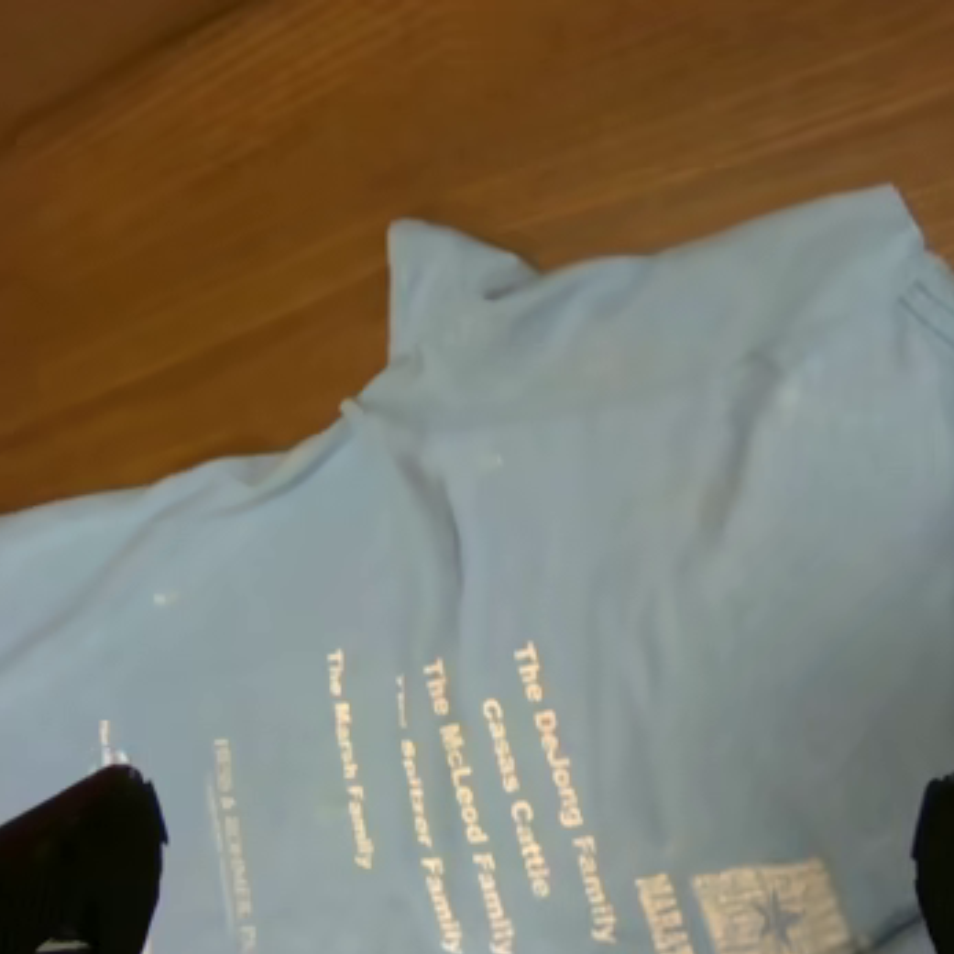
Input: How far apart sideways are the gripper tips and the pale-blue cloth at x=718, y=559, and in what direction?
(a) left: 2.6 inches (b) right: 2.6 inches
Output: b
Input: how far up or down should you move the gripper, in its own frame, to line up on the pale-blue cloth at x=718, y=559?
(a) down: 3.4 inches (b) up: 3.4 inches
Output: a
